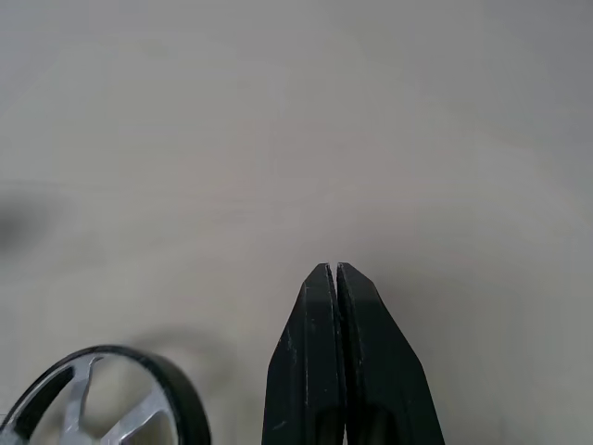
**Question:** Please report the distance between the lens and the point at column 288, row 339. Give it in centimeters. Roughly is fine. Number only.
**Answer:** 7

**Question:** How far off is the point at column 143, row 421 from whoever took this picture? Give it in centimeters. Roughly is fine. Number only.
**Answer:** 9

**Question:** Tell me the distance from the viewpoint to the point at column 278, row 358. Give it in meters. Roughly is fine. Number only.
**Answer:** 0.07

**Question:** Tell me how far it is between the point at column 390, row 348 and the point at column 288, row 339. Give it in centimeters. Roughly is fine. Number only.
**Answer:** 2

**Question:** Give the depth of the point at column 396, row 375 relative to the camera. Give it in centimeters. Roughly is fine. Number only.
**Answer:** 6

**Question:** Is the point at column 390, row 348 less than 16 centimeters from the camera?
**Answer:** yes

